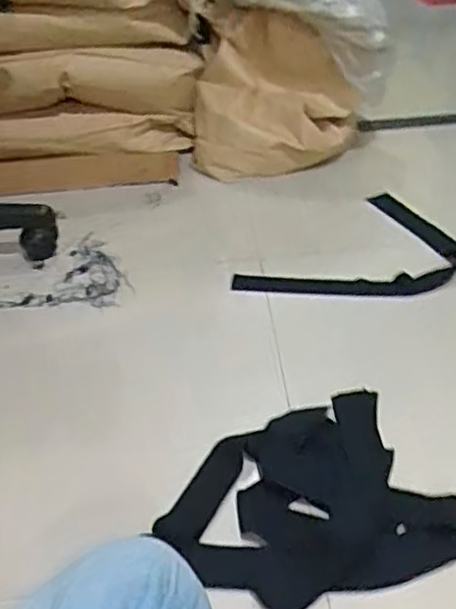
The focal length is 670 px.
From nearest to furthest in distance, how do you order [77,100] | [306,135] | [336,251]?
1. [336,251]
2. [306,135]
3. [77,100]

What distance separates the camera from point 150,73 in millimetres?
1506

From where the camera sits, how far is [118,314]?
104.5 cm

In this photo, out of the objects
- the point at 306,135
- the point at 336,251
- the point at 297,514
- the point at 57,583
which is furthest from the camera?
the point at 306,135

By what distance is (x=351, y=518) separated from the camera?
67.6 cm

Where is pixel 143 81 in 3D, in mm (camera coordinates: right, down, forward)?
(-186, -493, 1525)

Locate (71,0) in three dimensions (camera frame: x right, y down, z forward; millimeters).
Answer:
(-311, -606, 1388)

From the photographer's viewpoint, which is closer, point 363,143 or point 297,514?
point 297,514

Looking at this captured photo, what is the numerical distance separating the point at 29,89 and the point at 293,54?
24.08 inches

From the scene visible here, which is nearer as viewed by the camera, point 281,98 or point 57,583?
point 57,583

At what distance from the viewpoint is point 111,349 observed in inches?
40.44

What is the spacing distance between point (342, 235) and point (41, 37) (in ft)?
2.46

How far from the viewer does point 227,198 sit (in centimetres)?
134.4

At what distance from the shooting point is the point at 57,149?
150.3 centimetres

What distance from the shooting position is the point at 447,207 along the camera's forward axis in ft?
4.99

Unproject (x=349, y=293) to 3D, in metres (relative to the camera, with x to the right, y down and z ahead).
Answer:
(0.184, -0.017, 1.012)

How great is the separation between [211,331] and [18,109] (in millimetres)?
909

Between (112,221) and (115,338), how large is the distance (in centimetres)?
33.6

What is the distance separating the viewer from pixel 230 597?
24.26 inches

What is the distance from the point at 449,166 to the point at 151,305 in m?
0.82

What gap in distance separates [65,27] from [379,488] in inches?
45.80

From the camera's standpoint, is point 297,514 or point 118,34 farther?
point 118,34

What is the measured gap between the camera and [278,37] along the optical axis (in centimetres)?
126.7
